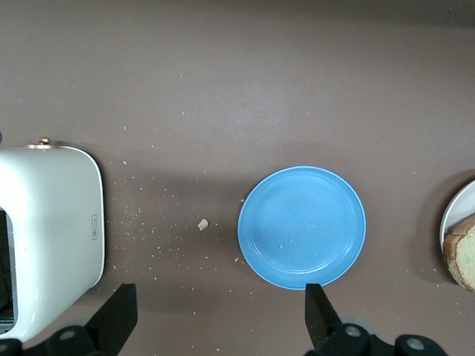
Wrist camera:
- end effector lateral offset to the toaster: Left by 206 mm.
- the toaster vertical misalignment, end effector frame: Up by 24 mm.
- the blue plate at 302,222 offset from gripper (L/R): Right by 110 mm.
- the tan bread slice at 459,244 distance from fingertips: 432 mm.
- the blue plate ahead of fingertips along the gripper's axis: 294 mm.
